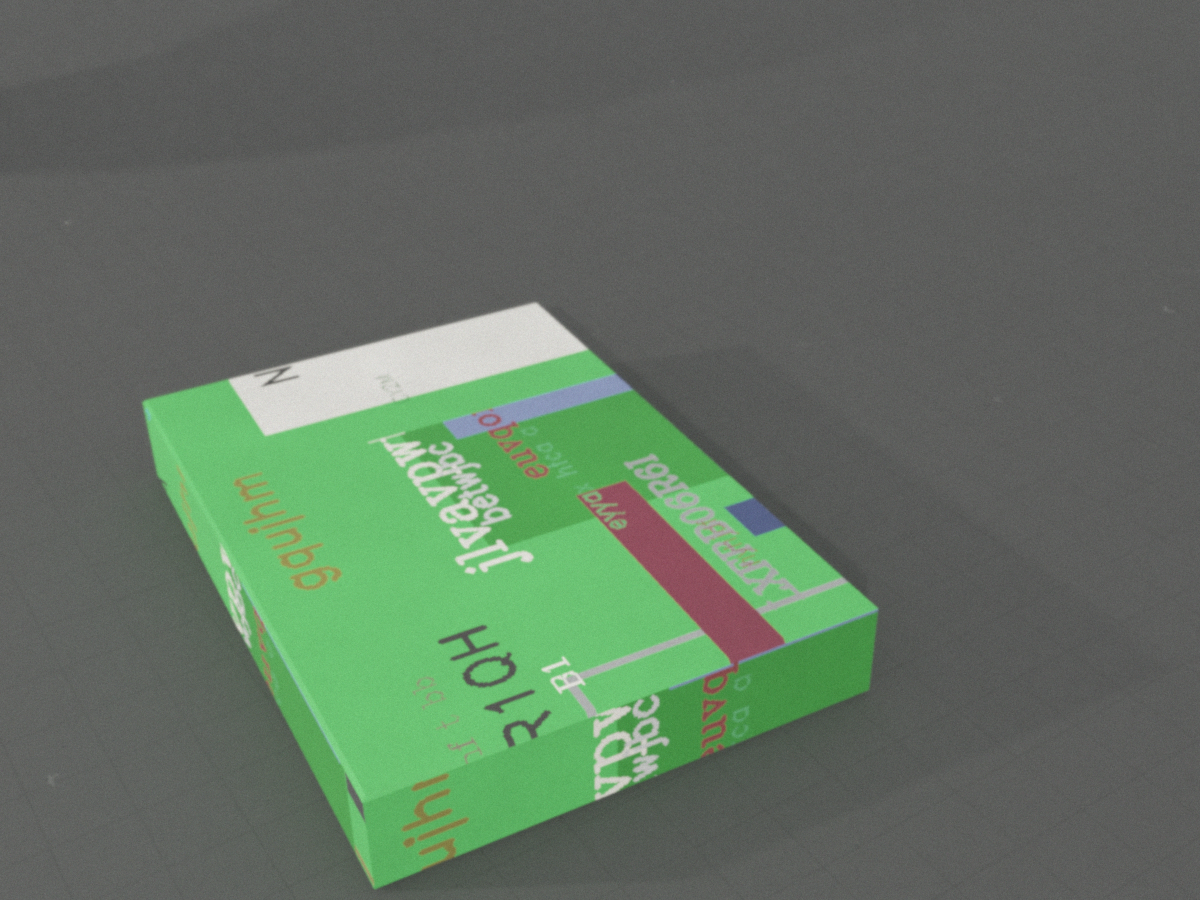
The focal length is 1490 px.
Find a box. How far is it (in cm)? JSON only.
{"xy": [494, 580], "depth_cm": 27.2}
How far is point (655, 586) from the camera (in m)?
0.27
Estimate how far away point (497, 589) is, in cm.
27.0
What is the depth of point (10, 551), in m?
0.32
